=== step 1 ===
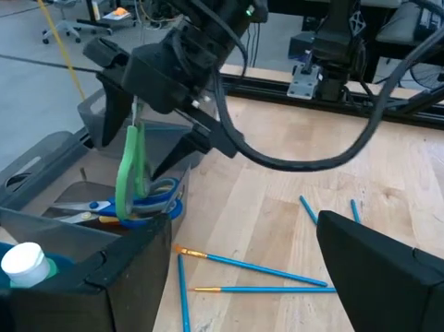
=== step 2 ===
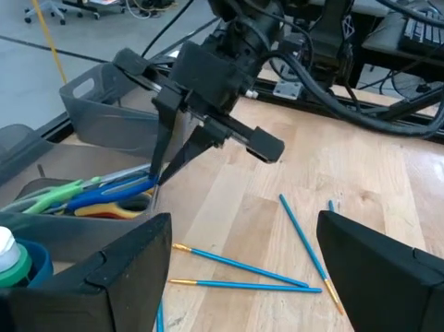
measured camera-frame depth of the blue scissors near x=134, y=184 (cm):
31.2
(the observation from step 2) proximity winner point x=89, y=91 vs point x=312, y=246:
point x=312, y=246
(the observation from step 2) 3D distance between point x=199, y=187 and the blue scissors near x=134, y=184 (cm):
12.1
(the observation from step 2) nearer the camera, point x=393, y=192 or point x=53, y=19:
point x=393, y=192
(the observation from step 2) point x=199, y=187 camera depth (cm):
41.6
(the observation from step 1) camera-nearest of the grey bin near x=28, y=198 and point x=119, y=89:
point x=119, y=89
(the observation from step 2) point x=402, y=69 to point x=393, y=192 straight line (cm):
47.7
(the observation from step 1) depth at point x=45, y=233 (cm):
30.4
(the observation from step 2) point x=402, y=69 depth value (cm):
76.9
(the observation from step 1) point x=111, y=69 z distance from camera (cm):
28.6
